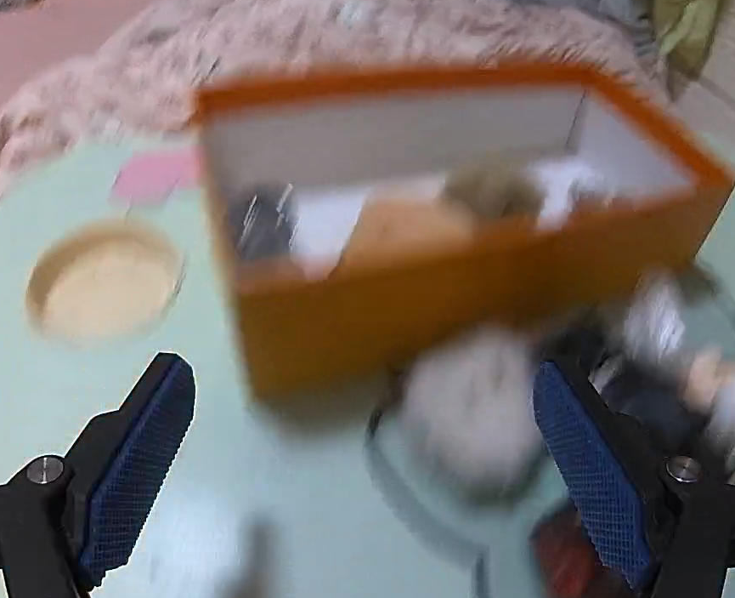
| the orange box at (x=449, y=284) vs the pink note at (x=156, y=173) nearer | orange box |
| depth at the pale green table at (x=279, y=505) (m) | 0.16 |
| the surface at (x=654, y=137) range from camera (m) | 0.25 |
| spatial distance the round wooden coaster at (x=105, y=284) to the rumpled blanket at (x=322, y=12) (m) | 0.49 |
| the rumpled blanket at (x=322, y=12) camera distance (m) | 0.57 |
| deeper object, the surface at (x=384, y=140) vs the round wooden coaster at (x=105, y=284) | surface at (x=384, y=140) |
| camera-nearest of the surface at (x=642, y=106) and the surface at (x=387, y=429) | surface at (x=387, y=429) |
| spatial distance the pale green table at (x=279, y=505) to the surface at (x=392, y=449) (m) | 0.04 |
